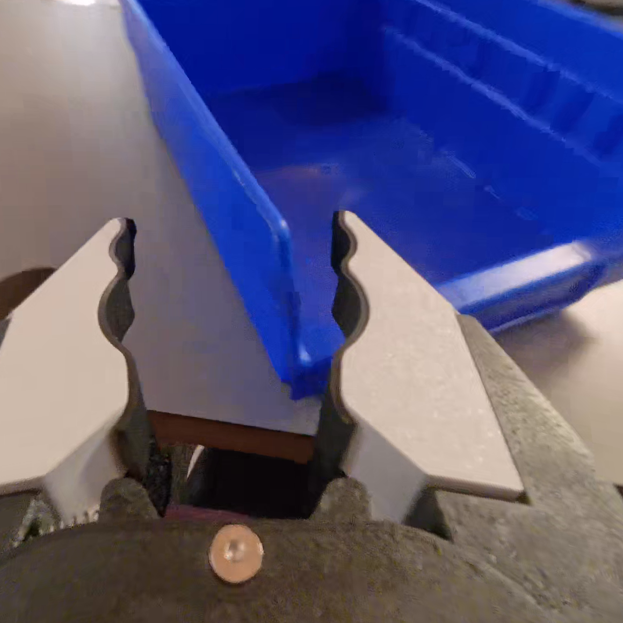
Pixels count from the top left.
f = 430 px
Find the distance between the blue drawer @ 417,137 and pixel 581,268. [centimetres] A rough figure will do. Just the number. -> 19
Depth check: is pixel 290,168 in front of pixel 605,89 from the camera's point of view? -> No.
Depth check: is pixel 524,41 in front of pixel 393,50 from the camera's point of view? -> Yes.
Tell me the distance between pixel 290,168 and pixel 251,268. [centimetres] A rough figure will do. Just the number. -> 15
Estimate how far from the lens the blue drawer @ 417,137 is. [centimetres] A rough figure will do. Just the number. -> 33
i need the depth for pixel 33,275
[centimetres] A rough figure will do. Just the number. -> 20
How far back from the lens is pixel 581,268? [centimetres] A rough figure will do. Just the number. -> 18
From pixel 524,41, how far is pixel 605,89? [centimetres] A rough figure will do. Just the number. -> 5
